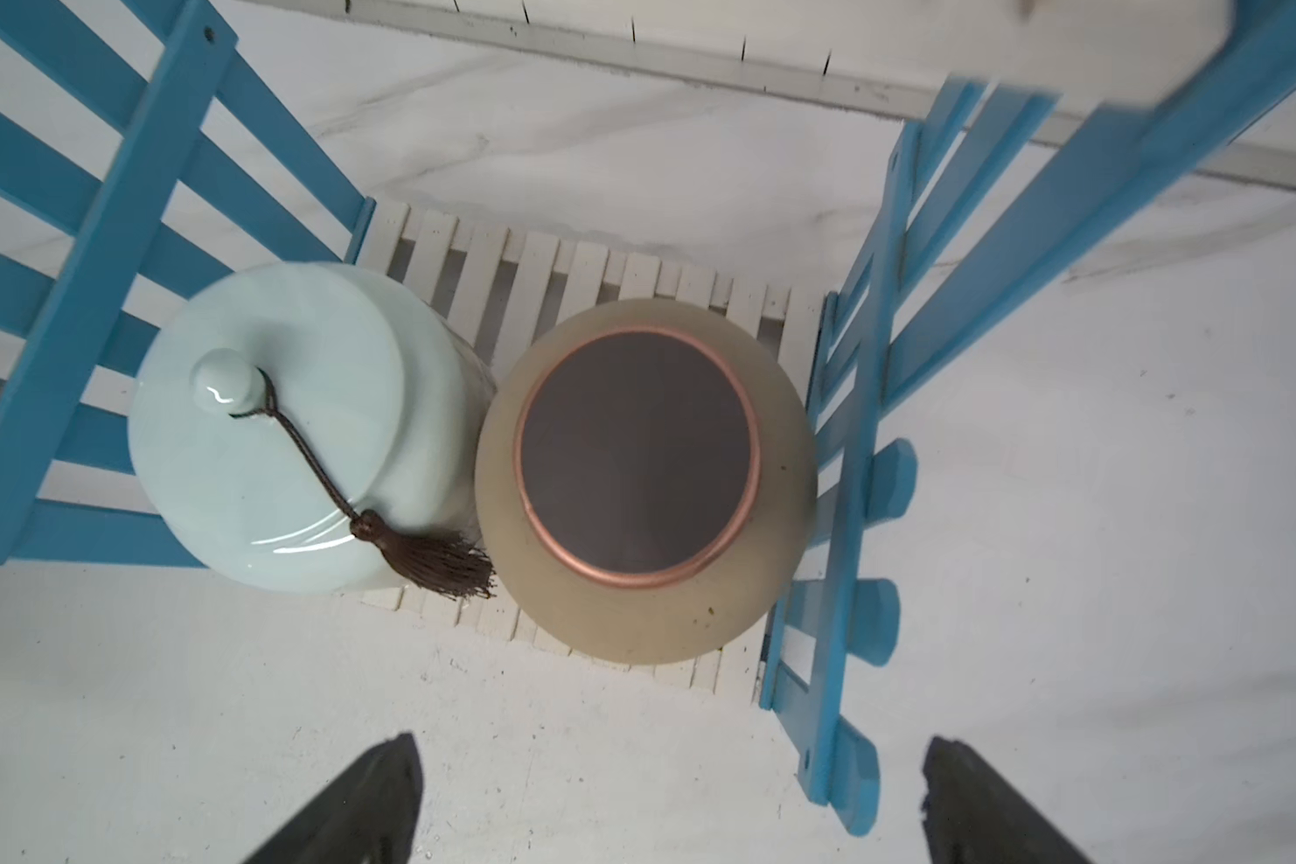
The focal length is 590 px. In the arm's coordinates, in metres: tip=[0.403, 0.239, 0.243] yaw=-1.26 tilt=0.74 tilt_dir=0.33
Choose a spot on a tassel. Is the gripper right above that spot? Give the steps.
Tassel: at (439, 561)
Spot straight below the gripper: (678, 667)
Gap right in the image ~ -0.093 m
Gap up in the image ~ 0.041 m
Image right, in the arm's axes = (cos(yaw), sin(yaw)) = (cos(-1.26), sin(-1.26)) = (0.306, -0.952)
Image up, in the arm's axes = (-sin(yaw), cos(yaw)) = (0.952, 0.306)
Move = gap right * image right + gap up * image up = -0.093 * (0.306, -0.952) + 0.041 * (0.952, 0.306) = (0.011, 0.101) m
Goal = tip + move = (0.403, 0.239) + (0.011, 0.101) = (0.414, 0.340) m
Length of the move = sqrt(0.011**2 + 0.101**2) = 0.102 m
Lined up (within 0.02 m)? 0.102 >= 0.02, so no
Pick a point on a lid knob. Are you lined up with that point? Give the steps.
Lid knob: at (229, 386)
Spot straight below the gripper: (678, 667)
Gap right in the image ~ -0.143 m
Gap up in the image ~ 0.087 m
Image right, in the arm's axes = (cos(yaw), sin(yaw)) = (cos(-1.26), sin(-1.26)) = (0.306, -0.952)
Image up, in the arm's axes = (-sin(yaw), cos(yaw)) = (0.952, 0.306)
Move = gap right * image right + gap up * image up = -0.143 * (0.306, -0.952) + 0.087 * (0.952, 0.306) = (0.039, 0.163) m
Goal = tip + move = (0.403, 0.239) + (0.039, 0.163) = (0.442, 0.402) m
Length of the move = sqrt(0.039**2 + 0.163**2) = 0.168 m
Lined up (within 0.02 m)? 0.168 >= 0.02, so no
